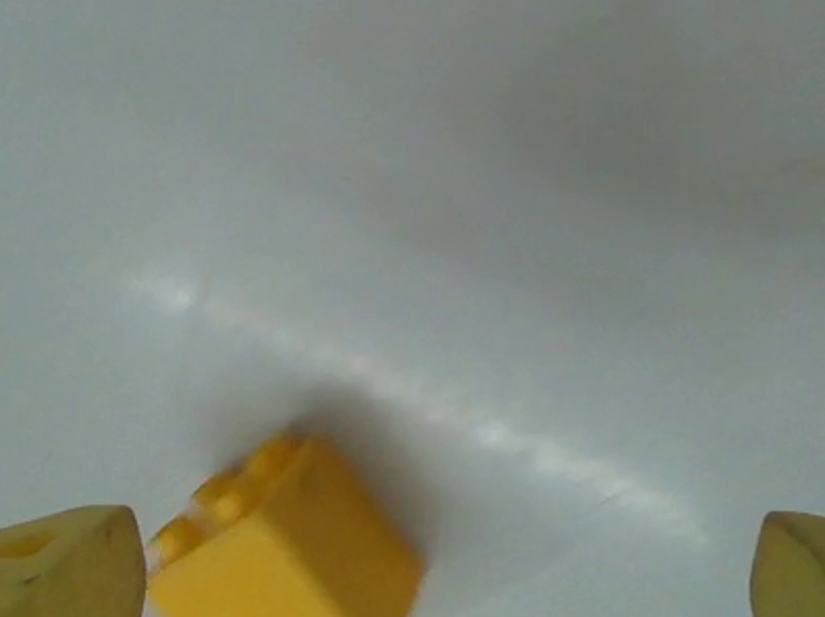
The lateral correction needed for the yellow studded plastic brick @ column 298, row 584 is to the left.
The yellow studded plastic brick @ column 298, row 584 lies ahead of the gripper tips, along the gripper axis, by 0.032 m.
In image space, the end effector points at the yellow studded plastic brick @ column 298, row 584 after moving down.
